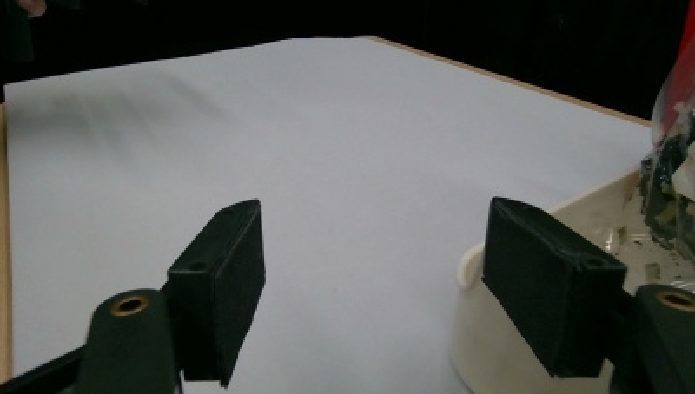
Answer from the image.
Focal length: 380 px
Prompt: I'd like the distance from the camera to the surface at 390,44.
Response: Maybe 625 mm.

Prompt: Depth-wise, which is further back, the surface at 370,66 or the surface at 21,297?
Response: The surface at 370,66 is further away.

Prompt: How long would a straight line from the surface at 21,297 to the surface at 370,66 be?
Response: approx 444 mm

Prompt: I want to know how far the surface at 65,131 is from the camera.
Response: The camera is 350 mm from the surface at 65,131.

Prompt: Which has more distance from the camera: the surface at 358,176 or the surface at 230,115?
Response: The surface at 230,115, I'd say.

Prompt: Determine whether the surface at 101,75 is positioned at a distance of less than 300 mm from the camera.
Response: No

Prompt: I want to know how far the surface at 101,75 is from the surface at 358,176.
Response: Just about 391 mm.

